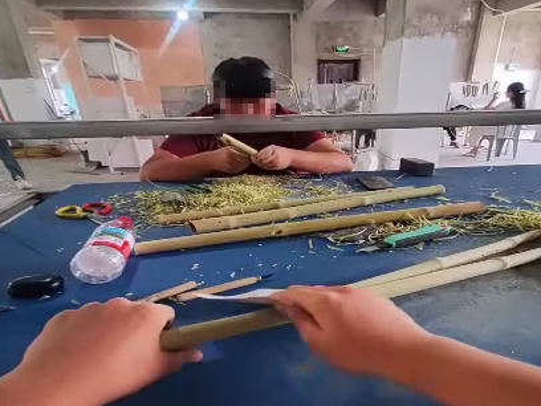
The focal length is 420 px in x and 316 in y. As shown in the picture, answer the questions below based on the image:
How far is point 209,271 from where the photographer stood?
59.3 centimetres

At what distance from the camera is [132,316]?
12.54 inches

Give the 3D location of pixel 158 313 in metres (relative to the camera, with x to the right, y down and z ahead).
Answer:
(-0.090, 0.121, 0.333)

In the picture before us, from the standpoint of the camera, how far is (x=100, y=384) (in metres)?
0.272

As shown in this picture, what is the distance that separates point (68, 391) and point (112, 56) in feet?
18.573

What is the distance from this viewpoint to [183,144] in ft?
4.618

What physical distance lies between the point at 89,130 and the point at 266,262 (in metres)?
0.750

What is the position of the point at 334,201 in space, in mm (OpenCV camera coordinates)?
(137, -1, 878)

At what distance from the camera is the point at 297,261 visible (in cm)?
61.4

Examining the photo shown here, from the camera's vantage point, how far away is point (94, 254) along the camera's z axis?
0.587 metres

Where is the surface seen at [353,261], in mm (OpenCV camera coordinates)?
(126, 118, 610)

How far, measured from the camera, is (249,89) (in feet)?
4.275

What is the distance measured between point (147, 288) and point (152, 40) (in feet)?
28.353

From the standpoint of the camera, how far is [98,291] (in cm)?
55.0

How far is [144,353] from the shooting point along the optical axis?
303mm
